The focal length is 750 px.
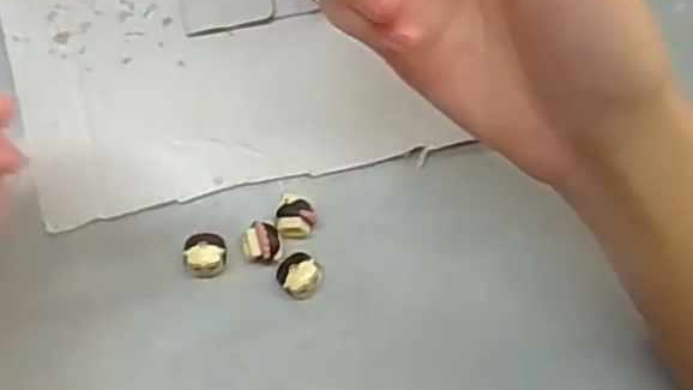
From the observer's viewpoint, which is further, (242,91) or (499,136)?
(242,91)

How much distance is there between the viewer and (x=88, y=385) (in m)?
0.298

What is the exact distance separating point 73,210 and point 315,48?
0.378 ft

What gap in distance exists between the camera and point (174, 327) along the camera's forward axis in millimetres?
302

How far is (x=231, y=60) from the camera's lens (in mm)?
306

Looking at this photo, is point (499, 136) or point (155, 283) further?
point (155, 283)

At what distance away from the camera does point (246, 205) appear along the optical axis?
305mm

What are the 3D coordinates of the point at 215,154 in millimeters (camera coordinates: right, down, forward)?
(-53, -16, 304)

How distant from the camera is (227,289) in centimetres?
30.3

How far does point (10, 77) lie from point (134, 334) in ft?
0.370

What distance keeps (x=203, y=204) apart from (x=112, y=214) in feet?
0.117

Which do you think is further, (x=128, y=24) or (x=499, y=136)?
(x=128, y=24)

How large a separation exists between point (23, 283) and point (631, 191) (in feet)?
0.742

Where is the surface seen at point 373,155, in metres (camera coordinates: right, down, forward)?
(0.011, -0.016, 0.306)

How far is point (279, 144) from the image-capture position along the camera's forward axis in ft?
1.005

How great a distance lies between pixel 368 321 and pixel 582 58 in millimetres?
144

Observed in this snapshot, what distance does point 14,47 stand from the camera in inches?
11.88

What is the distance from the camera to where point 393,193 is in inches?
12.02

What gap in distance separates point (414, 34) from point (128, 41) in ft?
0.419

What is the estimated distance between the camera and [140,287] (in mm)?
301

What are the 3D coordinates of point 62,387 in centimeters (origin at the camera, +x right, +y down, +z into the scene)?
(-11.1, 7.5, 29.7)
